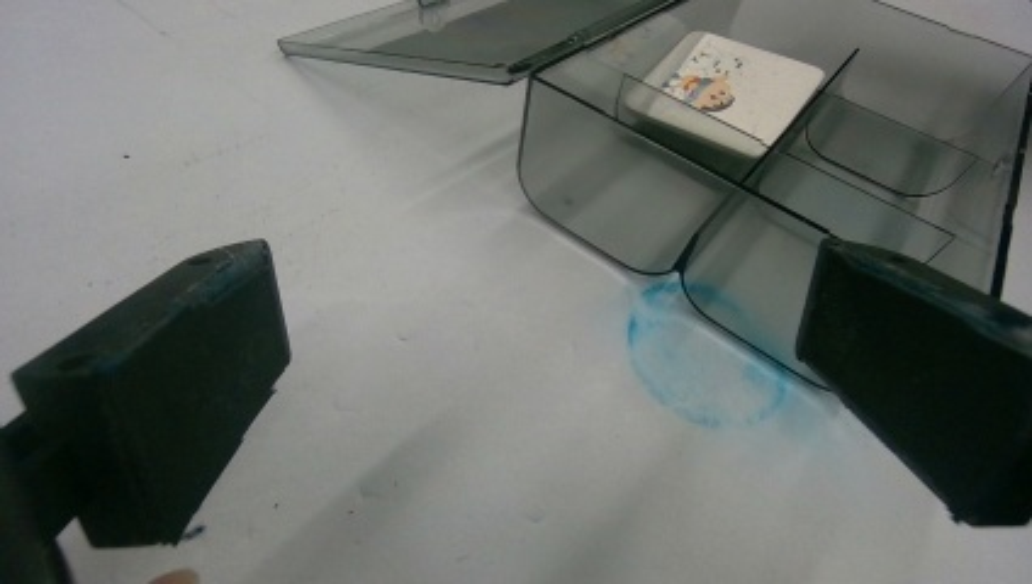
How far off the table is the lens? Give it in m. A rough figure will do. Approx. 0.12 m
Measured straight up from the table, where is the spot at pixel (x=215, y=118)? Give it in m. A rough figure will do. Approx. 0.00 m
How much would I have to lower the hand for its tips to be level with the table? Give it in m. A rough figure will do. Approx. 0.04 m
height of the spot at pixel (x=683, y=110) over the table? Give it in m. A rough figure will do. Approx. 0.02 m
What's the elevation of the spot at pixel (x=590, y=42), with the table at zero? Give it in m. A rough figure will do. Approx. 0.04 m
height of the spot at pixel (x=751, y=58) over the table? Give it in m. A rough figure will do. Approx. 0.03 m
